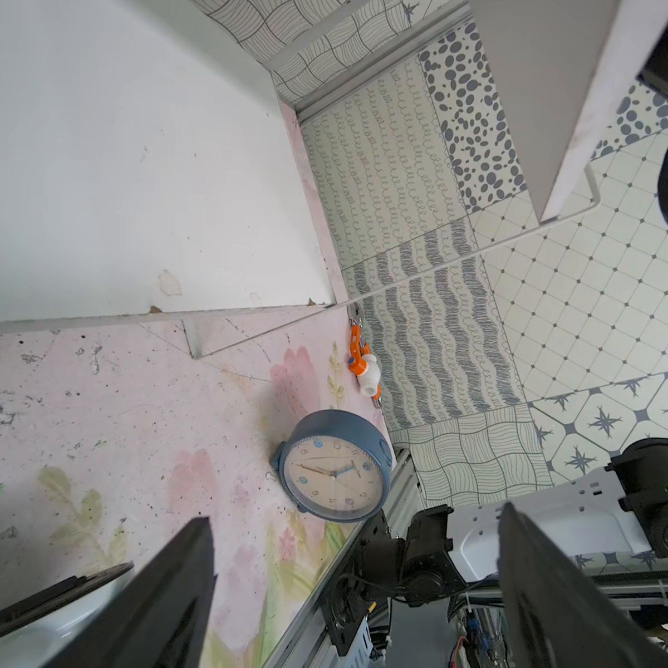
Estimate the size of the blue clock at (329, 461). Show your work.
Actual size ≈ 12.4 cm
Opposite edges: (293, 431), (382, 505)
Size in the image = √((382 − 293)² + (505 − 431)²) = 116 px
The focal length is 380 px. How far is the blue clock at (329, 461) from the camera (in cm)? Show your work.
Depth = focal length × actual size ÷ size in the image = 380 × 12.4 ÷ 116 = 40.6 cm
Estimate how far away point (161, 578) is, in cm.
7.2
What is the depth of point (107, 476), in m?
0.273
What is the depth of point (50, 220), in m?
0.128
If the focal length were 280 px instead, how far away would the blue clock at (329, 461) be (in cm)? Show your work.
Depth = focal length × actual size ÷ size in the image = 280 × 12.4 ÷ 116 = 29.9 cm
